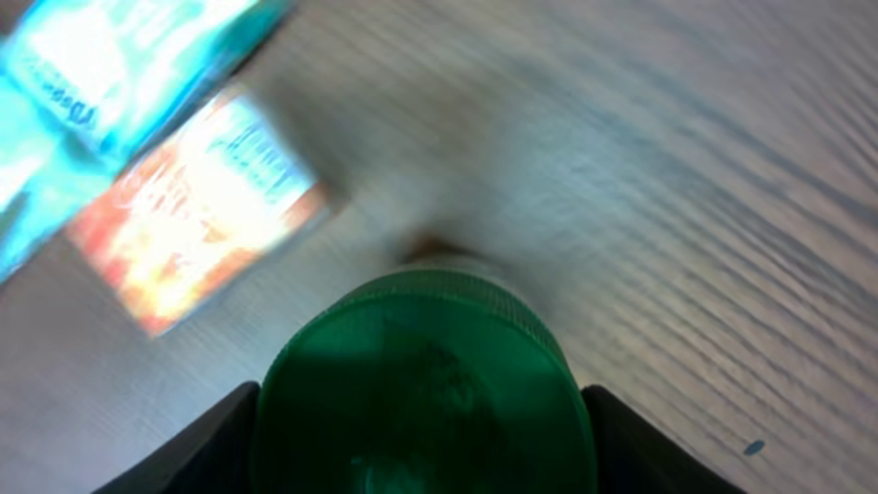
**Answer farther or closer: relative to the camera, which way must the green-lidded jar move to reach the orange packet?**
farther

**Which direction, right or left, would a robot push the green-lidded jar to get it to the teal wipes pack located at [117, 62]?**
left

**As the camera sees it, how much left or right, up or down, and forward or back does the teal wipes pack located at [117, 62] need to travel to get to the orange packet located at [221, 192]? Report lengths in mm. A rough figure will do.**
31 millimetres to the right, 40 millimetres down, 3 millimetres forward

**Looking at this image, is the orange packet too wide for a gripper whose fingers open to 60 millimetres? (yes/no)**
no

